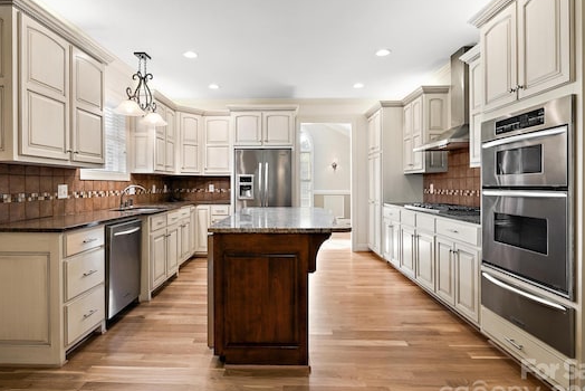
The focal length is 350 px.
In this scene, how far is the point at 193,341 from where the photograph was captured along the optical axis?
2.69 meters

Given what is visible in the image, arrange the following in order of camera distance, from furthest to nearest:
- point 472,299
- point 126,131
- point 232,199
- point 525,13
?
point 232,199, point 126,131, point 472,299, point 525,13

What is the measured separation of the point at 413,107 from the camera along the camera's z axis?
4.83m

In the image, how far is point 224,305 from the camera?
2304mm

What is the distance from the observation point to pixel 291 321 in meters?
2.31

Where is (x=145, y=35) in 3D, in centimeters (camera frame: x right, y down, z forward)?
(-150, -163, 349)

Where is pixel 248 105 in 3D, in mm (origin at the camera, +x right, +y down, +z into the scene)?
(-708, -1431, 5532)

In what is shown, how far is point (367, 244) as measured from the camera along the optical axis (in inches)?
245

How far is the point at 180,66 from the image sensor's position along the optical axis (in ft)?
14.5

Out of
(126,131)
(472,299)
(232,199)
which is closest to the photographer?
(472,299)

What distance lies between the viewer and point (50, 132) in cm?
250

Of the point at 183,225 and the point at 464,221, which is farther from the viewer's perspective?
the point at 183,225

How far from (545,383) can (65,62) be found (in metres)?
3.93

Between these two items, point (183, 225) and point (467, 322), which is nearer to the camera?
point (467, 322)

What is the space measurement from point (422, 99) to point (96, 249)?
158 inches

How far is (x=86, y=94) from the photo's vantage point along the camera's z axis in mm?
2940

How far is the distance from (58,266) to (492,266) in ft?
9.58

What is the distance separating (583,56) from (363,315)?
2.44 metres

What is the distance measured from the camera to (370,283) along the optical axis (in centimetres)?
429

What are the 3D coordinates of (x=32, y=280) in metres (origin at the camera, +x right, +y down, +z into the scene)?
(-1.68, 0.55, 2.23)

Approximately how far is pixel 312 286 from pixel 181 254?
184 centimetres

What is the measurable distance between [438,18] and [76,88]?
3230 millimetres
